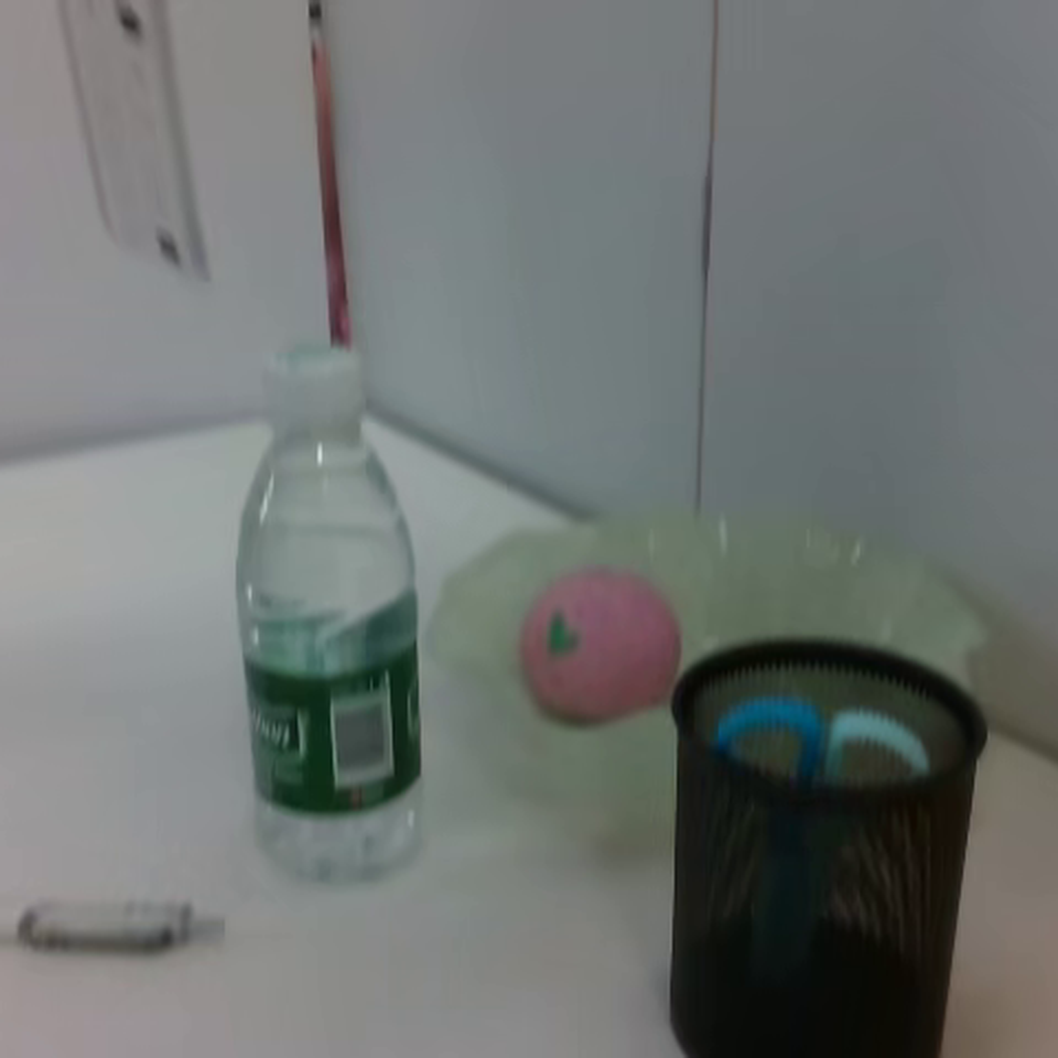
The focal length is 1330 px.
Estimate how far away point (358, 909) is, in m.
0.453
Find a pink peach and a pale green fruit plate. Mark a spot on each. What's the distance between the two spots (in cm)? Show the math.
Pink peach: pixel (600, 646), depth: about 53.7 cm
Pale green fruit plate: pixel (904, 594), depth: about 56.5 cm
Gap across the image: about 13.1 cm
Depth gap = 56.5 - 53.7 = 2.8 cm
Total distance = sqrt(gap across the image^2 + depth gap^2) = sqrt(13.1^2 + 2.8^2) = 13.4 cm
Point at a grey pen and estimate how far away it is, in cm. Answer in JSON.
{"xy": [12, 920], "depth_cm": 44.5}
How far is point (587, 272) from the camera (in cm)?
73.4
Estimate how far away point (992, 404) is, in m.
0.528
